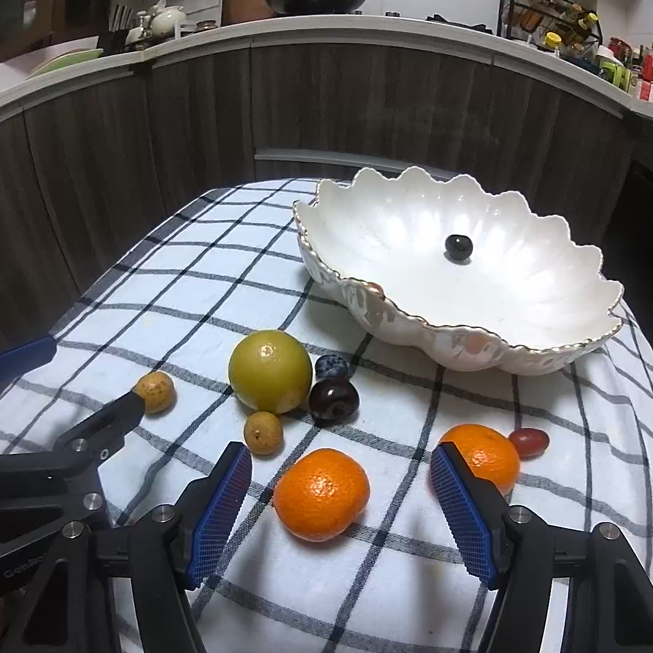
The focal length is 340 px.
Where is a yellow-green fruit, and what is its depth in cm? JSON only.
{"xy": [270, 367], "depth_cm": 17.0}
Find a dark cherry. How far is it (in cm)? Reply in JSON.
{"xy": [334, 399], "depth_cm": 18.3}
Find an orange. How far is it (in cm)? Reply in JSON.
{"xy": [322, 493], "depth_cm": 12.7}
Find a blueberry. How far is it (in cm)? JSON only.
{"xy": [328, 367], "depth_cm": 20.7}
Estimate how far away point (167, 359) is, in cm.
21.7
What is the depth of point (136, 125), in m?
0.693
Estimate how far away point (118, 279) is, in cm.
27.5
